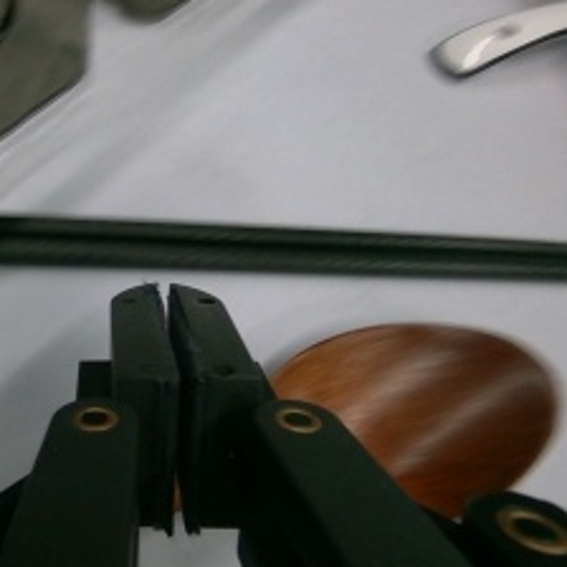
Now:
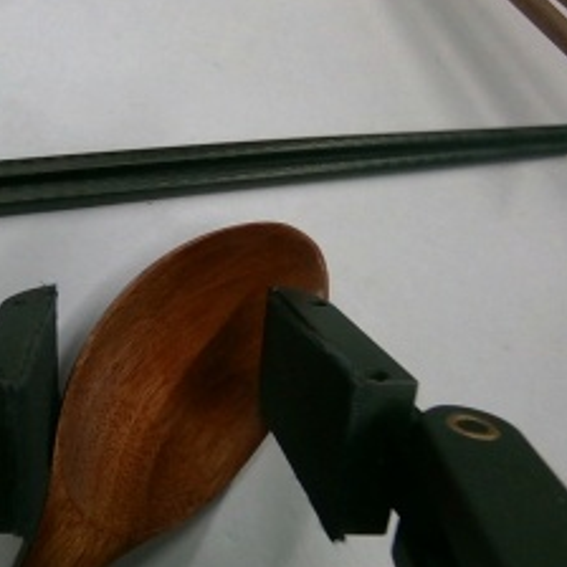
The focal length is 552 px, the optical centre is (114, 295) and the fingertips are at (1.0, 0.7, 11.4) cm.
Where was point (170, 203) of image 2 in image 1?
[377, 283]
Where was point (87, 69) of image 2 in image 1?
[303, 150]
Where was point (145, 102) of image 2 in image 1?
[355, 187]
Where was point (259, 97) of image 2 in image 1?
[462, 194]
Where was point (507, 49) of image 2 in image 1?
out of view
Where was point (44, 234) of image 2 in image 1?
[260, 292]
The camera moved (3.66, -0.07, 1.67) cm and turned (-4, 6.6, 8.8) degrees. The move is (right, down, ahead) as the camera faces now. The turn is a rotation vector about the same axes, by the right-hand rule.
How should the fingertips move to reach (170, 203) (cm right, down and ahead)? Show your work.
Same point in image 1: (377, 283)
Lens distortion: small
With the camera's turn undone = (377, 283) rotated by (4, -6.6, -8.8) degrees = (297, 212)
Parallax in x = 297 - 170 = 127 px
Pixels from centre = 297 - 114 = 183 px
Depth = (focal length × move right - pixels from centre × move ahead) / parallax = (552 × 3.66 - 183 × 1.67) / 127 = (2020.32 - 305.61) / 127 = 1714.71 / 127 = 13.5 cm
Right of the camera = (x - centre x) × depth / focal length = (170 - 114) × 13.5 / 552 = 1.4 cm
Down from the camera = (y - centre y) × depth / focal length = (203 - 295) × 13.5 / 552 = -2.2 cm
From the fingertips = (right, down, depth) - fingertips = (1.4, -2.2, 13.5) - (1.0, 0.7, 11.4) = (0.4, -2.9, 2.1) cm
Between the fingers? no
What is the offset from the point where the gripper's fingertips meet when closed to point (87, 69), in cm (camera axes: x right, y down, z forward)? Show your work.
Same point in image 1: (303, 150)
Lens distortion: small
With the camera's turn undone = (303, 150) rotated by (4, -6.6, -8.8) degrees = (211, 91)
Parallax in x = 211 - 87 = 124 px
Pixels from centre = 211 - 114 = 97 px
Depth = (focal length × move right - pixels from centre × move ahead) / parallax = (552 × 3.66 - 97 × 1.67) / 124 = (2020.32 - 161.99) / 124 = 1858.33 / 124 = 15.0 cm
Right of the camera = (x - centre x) × depth / focal length = (87 - 114) × 15.0 / 552 = -0.7 cm
Down from the camera = (y - centre y) × depth / focal length = (69 - 295) × 15.0 / 552 = -6.1 cm
From the fingertips = (right, down, depth) - fingertips = (-0.7, -6.1, 15.0) - (1.0, 0.7, 11.4) = (-1.7, -6.8, 3.6) cm
Between the fingers? no
